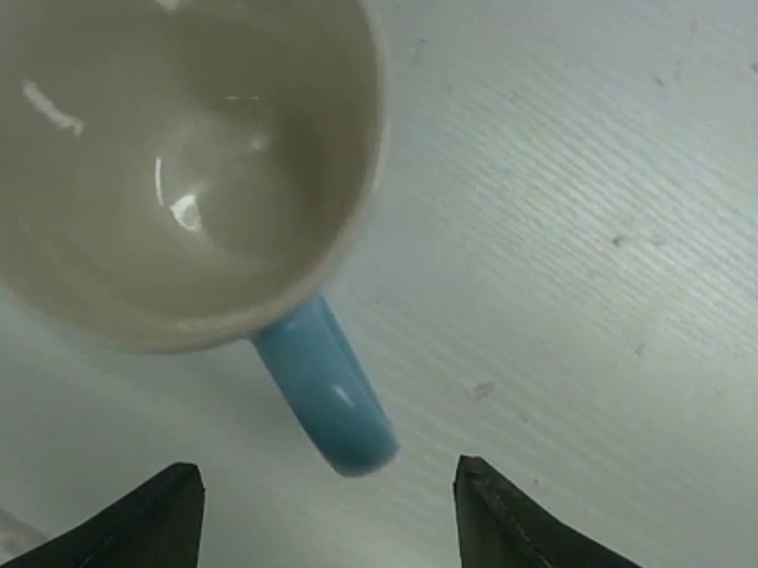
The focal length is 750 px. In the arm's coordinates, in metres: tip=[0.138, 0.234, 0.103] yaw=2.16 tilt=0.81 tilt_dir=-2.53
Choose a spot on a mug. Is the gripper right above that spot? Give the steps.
Mug: at (232, 116)
Spot straight below the gripper: (326, 476)
Error right in the image ≈ -0.030 m
Error up in the image ≈ 0.090 m
Image right, in the arm's axes = (cos(yaw), sin(yaw)) = (cos(2.16), sin(2.16)) = (-0.556, 0.831)
Image up, in the arm's axes = (-sin(yaw), cos(yaw)) = (-0.831, -0.556)
Move = error right × image right + error up × image up = -0.030 × (-0.556, 0.831) + 0.090 × (-0.831, -0.556) = (-0.058, -0.075) m
Goal = tip + move = (0.138, 0.234) + (-0.058, -0.075) = (0.080, 0.159) m
Length of the move = √((-0.058)² + (-0.075)²) = 0.095 m
Lined up (within 0.02 m)? 0.095 ≥ 0.02, so no
